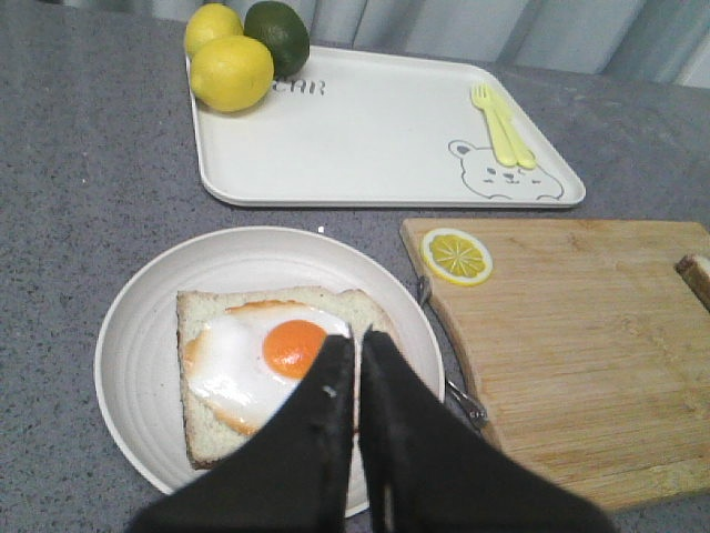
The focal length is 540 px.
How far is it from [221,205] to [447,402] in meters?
0.223

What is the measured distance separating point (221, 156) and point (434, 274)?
206mm

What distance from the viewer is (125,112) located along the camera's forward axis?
475 mm

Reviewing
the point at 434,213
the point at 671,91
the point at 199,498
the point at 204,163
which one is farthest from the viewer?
the point at 671,91

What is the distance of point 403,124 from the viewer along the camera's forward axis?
0.575 metres

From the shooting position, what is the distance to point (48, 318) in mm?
323

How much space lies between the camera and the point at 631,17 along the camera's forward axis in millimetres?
793

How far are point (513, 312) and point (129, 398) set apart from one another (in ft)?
0.859

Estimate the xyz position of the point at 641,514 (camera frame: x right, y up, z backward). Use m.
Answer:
(0.170, -0.163, -0.326)

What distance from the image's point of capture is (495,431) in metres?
0.328

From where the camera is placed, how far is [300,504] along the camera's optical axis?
0.200 ft

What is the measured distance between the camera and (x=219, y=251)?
1.213ft

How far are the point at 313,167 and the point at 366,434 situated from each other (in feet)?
1.302

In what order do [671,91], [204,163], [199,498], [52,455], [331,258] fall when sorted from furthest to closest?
[671,91], [204,163], [331,258], [52,455], [199,498]

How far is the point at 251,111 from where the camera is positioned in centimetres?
52.1

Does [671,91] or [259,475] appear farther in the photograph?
[671,91]

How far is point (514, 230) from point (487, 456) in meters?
0.418

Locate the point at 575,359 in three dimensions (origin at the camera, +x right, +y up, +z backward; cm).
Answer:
(15.4, -8.2, -38.4)

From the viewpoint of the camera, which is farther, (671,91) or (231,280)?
(671,91)

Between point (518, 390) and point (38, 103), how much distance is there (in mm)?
436

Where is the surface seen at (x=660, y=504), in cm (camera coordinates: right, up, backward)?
(18.6, -16.0, -33.4)

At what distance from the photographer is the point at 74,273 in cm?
34.9
